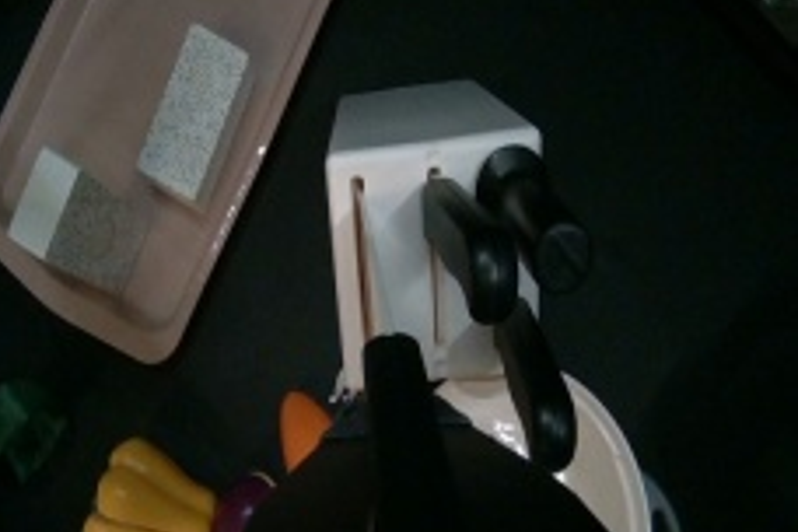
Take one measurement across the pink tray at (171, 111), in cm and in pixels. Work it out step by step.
Real span: about 15.7 cm
Opposite edges: (32, 48), (264, 154)
Span in pixels = sqrt((264 - 32)^2 + (154 - 48)^2) = 255 px
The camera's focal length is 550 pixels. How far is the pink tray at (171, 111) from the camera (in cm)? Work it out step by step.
Distance from the camera = focal length * real span / span in pixels = 550 * 15.7 / 255 = 33.9 cm
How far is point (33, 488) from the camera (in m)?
0.315
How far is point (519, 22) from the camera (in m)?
0.331
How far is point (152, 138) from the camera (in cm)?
30.2
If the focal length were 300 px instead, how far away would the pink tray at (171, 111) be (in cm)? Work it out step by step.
Distance from the camera = focal length * real span / span in pixels = 300 * 15.7 / 255 = 18.5 cm
